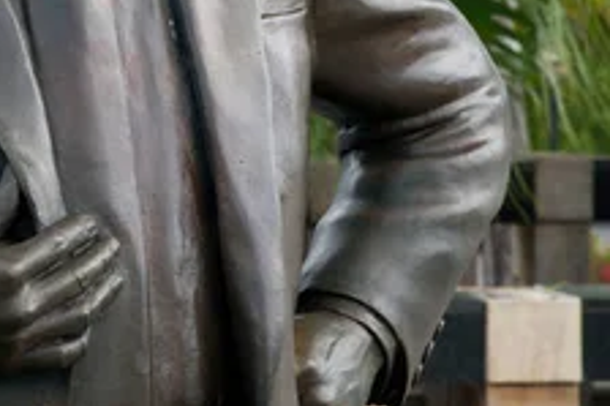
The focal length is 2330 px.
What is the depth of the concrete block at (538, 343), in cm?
578.9
